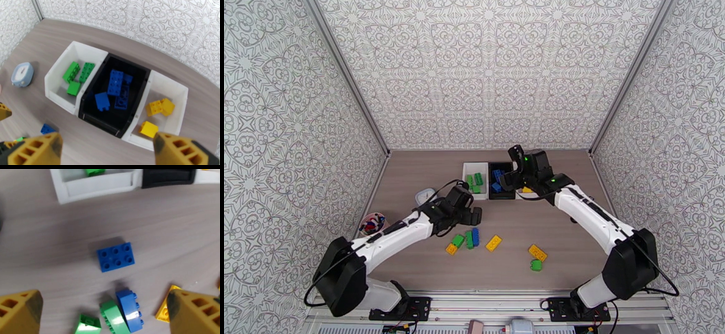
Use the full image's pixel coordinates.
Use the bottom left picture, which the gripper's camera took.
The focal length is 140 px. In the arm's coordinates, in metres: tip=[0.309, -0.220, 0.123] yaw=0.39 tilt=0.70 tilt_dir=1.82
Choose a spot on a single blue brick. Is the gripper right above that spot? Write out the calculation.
Single blue brick: pixel (116, 257)
Spot straight below the gripper: (93, 280)
Error right in the picture ≈ 0.028 m
Error up in the picture ≈ 0.035 m
Picture right, in the arm's axes = (cos(yaw), sin(yaw)) = (cos(0.39), sin(0.39)) = (0.925, 0.380)
Picture up, in the arm's axes = (-sin(yaw), cos(yaw)) = (-0.380, 0.925)
Move = error right × picture right + error up × picture up = 0.028 × (0.925, 0.380) + 0.035 × (-0.380, 0.925) = (0.013, 0.043) m
Goal = tip + move = (0.309, -0.220) + (0.013, 0.043) = (0.322, -0.177) m
Length of the move = √(0.013² + 0.043²) = 0.045 m
Lined up (within 0.02 m)? 0.045 ≥ 0.02, so no
